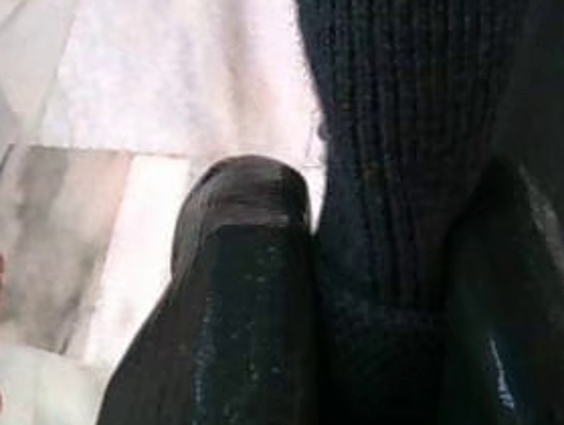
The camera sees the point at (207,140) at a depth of 41.0 inches.
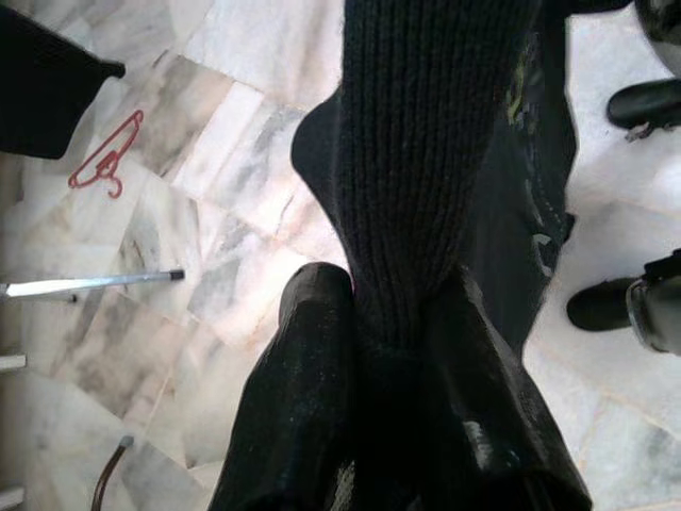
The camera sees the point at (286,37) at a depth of 37.1 inches.
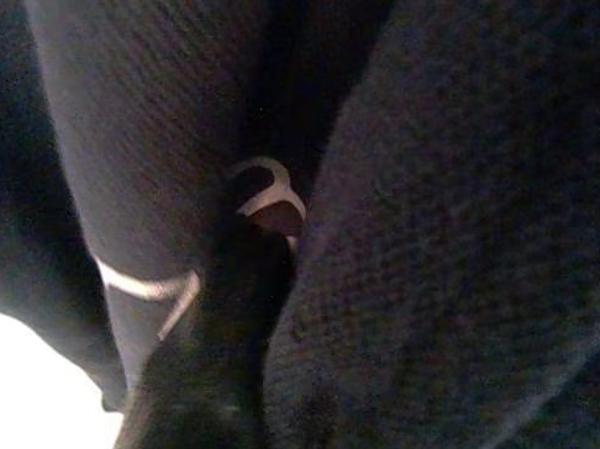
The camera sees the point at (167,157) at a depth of 2.6 inches.
